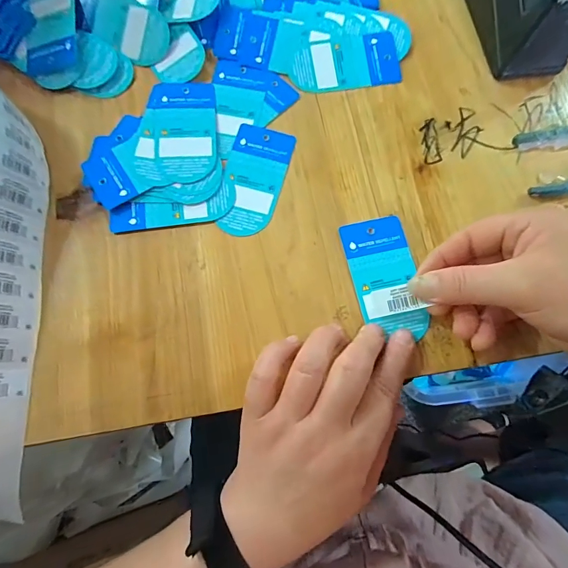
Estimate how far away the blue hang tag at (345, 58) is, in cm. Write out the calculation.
Edges: (287, 73), (400, 66)
Physical span: about 9.6 cm
Span in pixels = sqrt((400 - 287)^2 + (73 - 66)^2) = 113 px
Focal length: about 370 px
Depth = focal length * physical span / span in pixels = 370 * 9.6 / 113 = 31.4 cm
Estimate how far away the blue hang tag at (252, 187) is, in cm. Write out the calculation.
Edges: (268, 129), (235, 236)
Physical span: about 8.7 cm
Span in pixels = sqrt((268 - 235)^2 + (236 - 129)^2) = 112 px
Depth = focal length * physical span / span in pixels = 370 * 8.7 / 112 = 28.7 cm
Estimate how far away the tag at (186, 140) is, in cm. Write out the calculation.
Edges: (182, 83), (181, 183)
Physical span: about 8.0 cm
Span in pixels = sqrt((182 - 181)^2 + (183 - 83)^2) = 100 px
Depth = focal length * physical span / span in pixels = 370 * 8.0 / 100 = 29.6 cm
